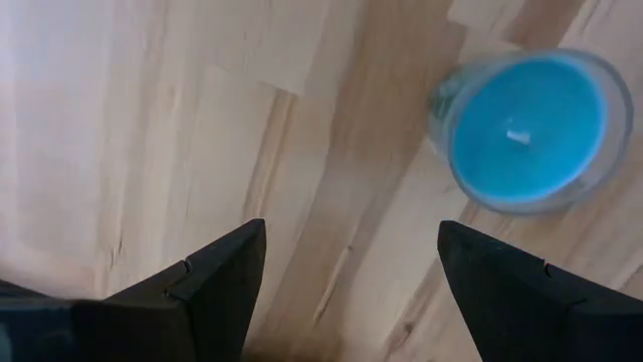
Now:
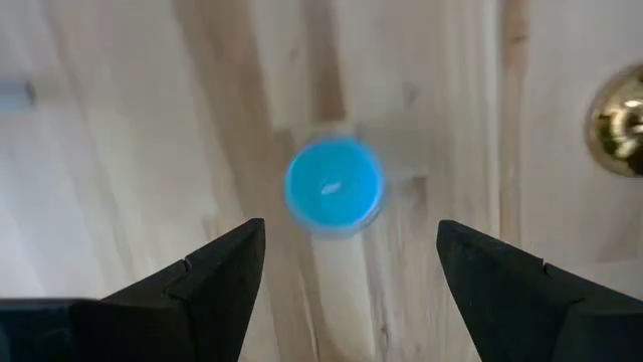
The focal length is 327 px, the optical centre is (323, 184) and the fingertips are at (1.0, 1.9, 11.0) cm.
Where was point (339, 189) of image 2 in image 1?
[528, 141]
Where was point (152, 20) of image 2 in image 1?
out of view
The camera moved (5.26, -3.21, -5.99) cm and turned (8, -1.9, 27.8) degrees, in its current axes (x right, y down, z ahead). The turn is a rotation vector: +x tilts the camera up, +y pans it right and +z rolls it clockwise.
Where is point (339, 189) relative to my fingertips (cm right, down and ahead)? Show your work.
Same point in image 1: (528, 141)
Lens distortion: small
Corrected for the turn = (528, 141) rotated by (-8, 1.9, -27.8) degrees = (504, 93)
Parallax in x = 504 - 339 = 165 px
Pixels from centre = 504 - 323 = 181 px
Depth = (focal length * move right - pixels from centre * move ahead) / parallax = (327 * 5.26 - 181 * (-5.99)) / 165 = (1720.02 - (-1084.19)) / 165 = 2804.21 / 165 = 17.0 cm
Right of the camera = (x - centre x) * depth / focal length = (339 - 323) * 17.0 / 327 = 0.8 cm
Down from the camera = (y - centre y) * depth / focal length = (189 - 184) * 17.0 / 327 = 0.3 cm
Offset = (right, down, depth) - fingertips = (0.8, 0.3, 17.0) - (1.0, 1.9, 11.0) = (-0.2, -1.6, 6.0) cm
Between the fingers? no
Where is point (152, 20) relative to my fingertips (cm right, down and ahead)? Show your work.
Same point in image 1: out of view, so can't triangulate
Depth ≈ 18.5 cm
Right of the camera ≈ -9.9 cm
Down from the camera ≈ -9.4 cm
Offset = (right, down, depth) - fingertips = (-9.9, -9.4, 18.5) - (1.0, 1.9, 11.0) = (-10.9, -11.3, 7.5) cm
Between the fingers? no
